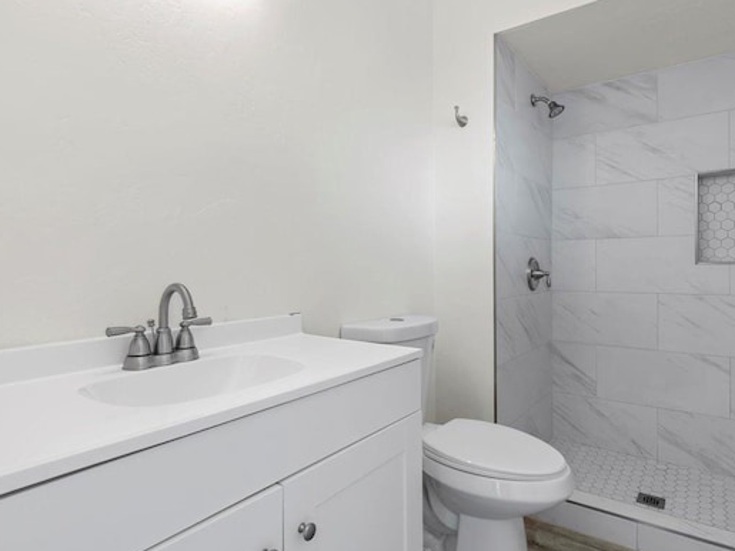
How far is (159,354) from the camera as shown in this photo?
37.0 inches

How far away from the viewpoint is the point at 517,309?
79.1 inches

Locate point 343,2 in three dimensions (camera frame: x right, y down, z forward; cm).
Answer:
(-8, -96, 150)

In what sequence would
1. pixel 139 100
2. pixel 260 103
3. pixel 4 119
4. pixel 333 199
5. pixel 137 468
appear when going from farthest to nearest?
pixel 333 199, pixel 260 103, pixel 139 100, pixel 4 119, pixel 137 468

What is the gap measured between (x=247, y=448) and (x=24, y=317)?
0.52m

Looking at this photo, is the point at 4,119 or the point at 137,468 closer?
the point at 137,468

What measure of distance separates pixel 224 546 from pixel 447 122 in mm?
1775

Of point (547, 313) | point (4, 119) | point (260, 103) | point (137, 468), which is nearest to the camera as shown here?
point (137, 468)

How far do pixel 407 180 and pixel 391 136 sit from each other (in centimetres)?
19

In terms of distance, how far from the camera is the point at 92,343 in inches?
35.8

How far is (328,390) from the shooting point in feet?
2.61

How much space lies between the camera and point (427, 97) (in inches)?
76.0

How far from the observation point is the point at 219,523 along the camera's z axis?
63 cm

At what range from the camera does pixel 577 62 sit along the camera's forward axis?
2.05 meters

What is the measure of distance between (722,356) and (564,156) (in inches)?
51.3

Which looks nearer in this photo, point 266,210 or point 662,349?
point 266,210

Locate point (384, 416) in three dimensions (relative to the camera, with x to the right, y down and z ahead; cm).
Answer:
(4, 30, 93)

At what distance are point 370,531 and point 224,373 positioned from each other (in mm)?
469

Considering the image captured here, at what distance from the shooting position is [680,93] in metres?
2.06

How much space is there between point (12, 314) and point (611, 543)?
6.61 ft

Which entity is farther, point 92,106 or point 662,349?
point 662,349

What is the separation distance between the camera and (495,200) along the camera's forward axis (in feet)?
5.87

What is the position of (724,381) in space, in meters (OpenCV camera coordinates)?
(1.72, 0.51, 1.97)
